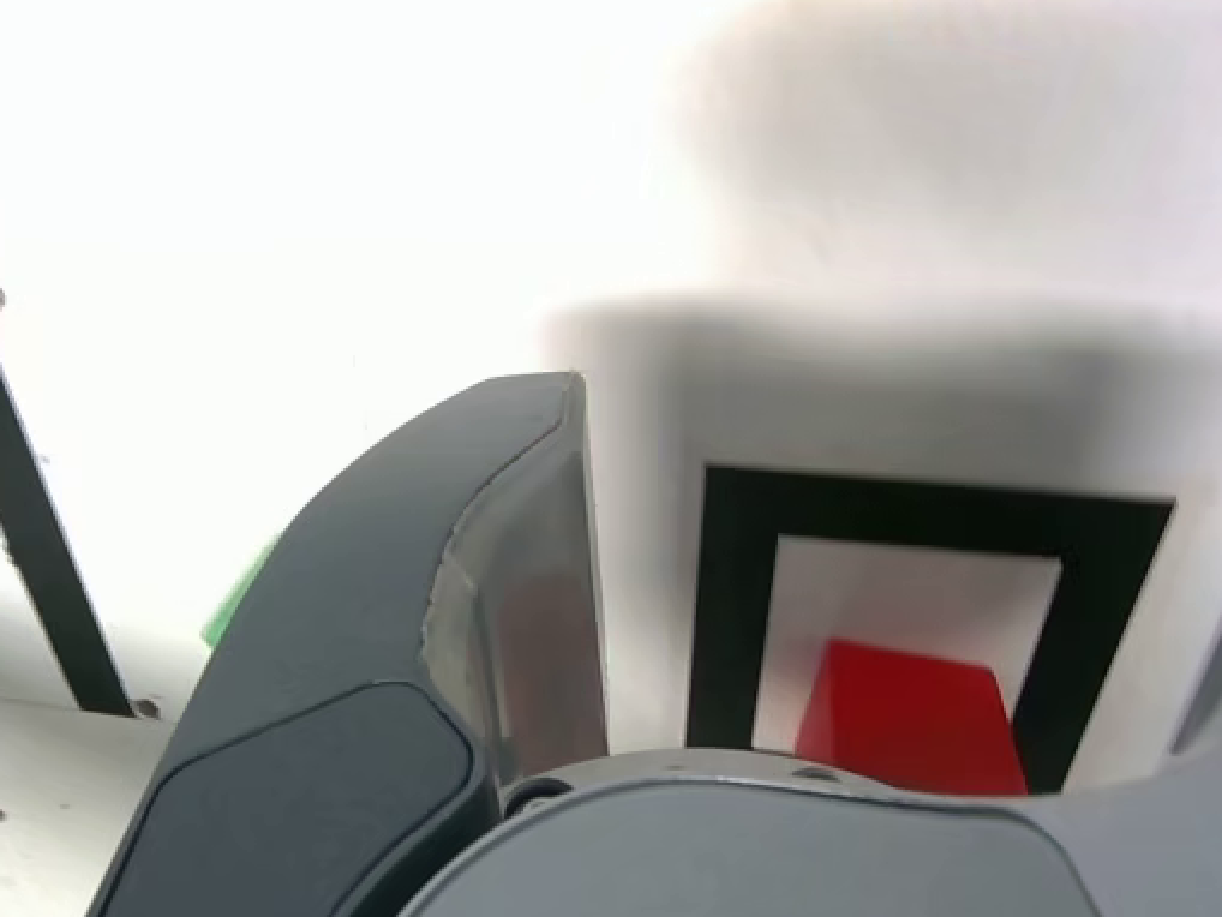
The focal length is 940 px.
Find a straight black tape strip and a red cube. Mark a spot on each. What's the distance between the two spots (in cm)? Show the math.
Straight black tape strip: pixel (6, 483), depth ~ 24.7 cm
Red cube: pixel (913, 714), depth ~ 20.9 cm
Gap in the image plane ~ 23.3 cm
Depth gap = 24.7 - 20.9 = 3.8 cm
Total distance = sqrt(gap in the image plane**2 + depth gap**2) = sqrt(23.3**2 + 3.8**2) = 23.6 cm
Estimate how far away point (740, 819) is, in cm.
5.9
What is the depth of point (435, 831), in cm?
6.5
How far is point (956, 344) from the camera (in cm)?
18.4
